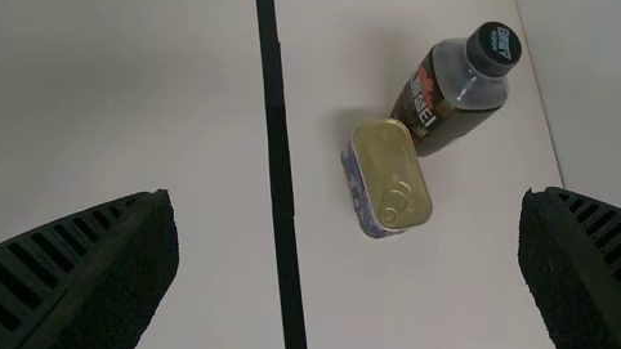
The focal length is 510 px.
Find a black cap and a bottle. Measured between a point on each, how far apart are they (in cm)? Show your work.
Black cap: at (494, 45), depth ≈ 37.5 cm
Bottle: at (456, 88), depth ≈ 39.8 cm
Offset in the image plane ≈ 3.7 cm
Depth offset = 39.8 − 37.5 = 2.3 cm
Distance = √(offset in the image plane² + depth offset²) = √(3.7² + 2.3²) = 4.4 cm
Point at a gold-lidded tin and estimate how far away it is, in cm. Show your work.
Position in the image: (391, 197)
Edges: (367, 123), (401, 232)
Size in pixels = √((401 − 367)² + (232 − 123)²) = 114 px
Real size ≈ 10.1 cm
Distance from the camera = focal length × real size ÷ size in pixels = 510 × 10.1 ÷ 114 = 45.2 cm
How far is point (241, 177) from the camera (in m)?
0.446
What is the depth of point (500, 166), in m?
0.545
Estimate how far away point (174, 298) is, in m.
0.395
